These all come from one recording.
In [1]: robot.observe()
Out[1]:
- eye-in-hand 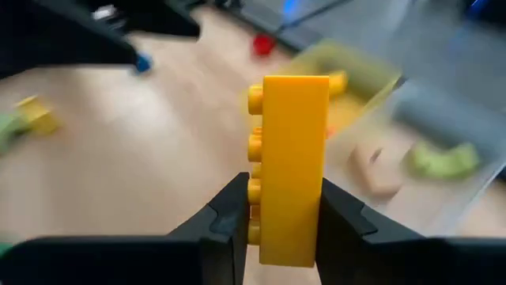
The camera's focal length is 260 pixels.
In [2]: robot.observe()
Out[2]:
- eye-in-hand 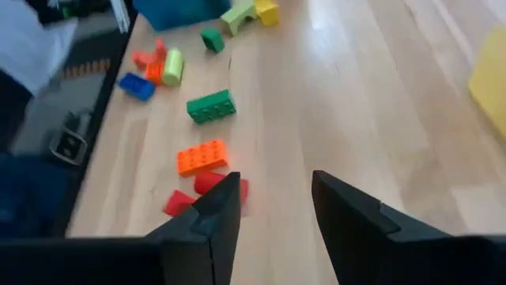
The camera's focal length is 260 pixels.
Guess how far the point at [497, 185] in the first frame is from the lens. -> 296 mm
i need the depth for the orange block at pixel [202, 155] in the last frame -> 328 mm
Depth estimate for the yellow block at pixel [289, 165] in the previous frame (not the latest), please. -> 78 mm
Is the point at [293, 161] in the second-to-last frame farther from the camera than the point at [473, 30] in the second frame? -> nope
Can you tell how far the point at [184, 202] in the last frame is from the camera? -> 295 mm
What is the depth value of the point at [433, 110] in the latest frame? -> 301 mm
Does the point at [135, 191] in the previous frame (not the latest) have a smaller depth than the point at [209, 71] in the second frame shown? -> yep
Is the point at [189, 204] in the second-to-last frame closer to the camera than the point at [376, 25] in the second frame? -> yep
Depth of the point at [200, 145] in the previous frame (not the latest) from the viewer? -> 356 mm
